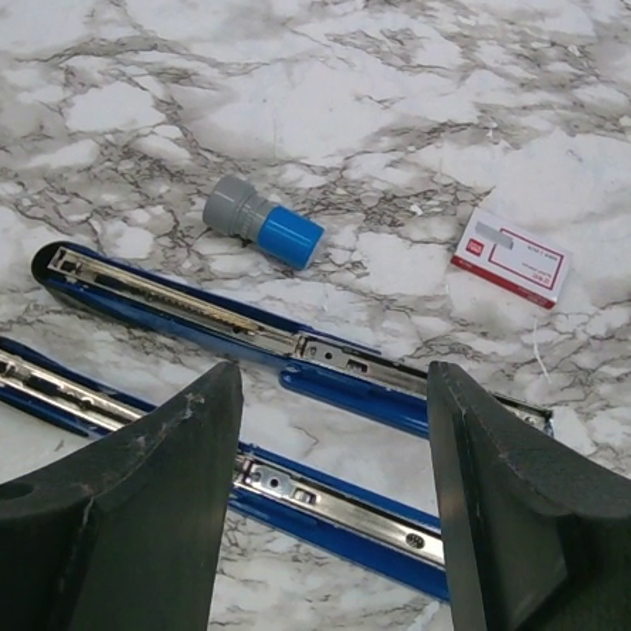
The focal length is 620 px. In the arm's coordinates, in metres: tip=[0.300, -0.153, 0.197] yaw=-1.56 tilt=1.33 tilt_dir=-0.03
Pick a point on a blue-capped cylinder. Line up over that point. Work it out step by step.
Blue-capped cylinder: pixel (243, 216)
Spot straight below the gripper: (293, 483)
Error right in the image ~ -0.034 m
Error up in the image ~ 0.141 m
Image right, in the arm's axes = (cos(yaw), sin(yaw)) = (cos(-1.56), sin(-1.56)) = (0.011, -1.000)
Image up, in the arm's axes = (-sin(yaw), cos(yaw)) = (1.000, 0.011)
Move = error right * image right + error up * image up = -0.034 * (0.011, -1.000) + 0.141 * (1.000, 0.011) = (0.141, 0.036) m
Target = tip + move = (0.300, -0.153) + (0.141, 0.036) = (0.441, -0.117) m
Distance to move = sqrt(0.141**2 + 0.036**2) = 0.146 m
Lined up to begin with (within 0.02 m)? 0.146 >= 0.02, so no
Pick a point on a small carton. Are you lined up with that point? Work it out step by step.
Small carton: pixel (501, 254)
Spot straight below the gripper: (293, 483)
Error right in the image ~ 0.121 m
Error up in the image ~ 0.140 m
Image right, in the arm's axes = (cos(yaw), sin(yaw)) = (cos(-1.56), sin(-1.56)) = (0.011, -1.000)
Image up, in the arm's axes = (-sin(yaw), cos(yaw)) = (1.000, 0.011)
Move = error right * image right + error up * image up = 0.121 * (0.011, -1.000) + 0.140 * (1.000, 0.011) = (0.141, -0.119) m
Target = tip + move = (0.300, -0.153) + (0.141, -0.119) = (0.441, -0.272) m
Distance to move = sqrt(0.141**2 + (-0.119)**2) = 0.185 m
Lined up (within 0.02 m)? 0.185 >= 0.02, so no
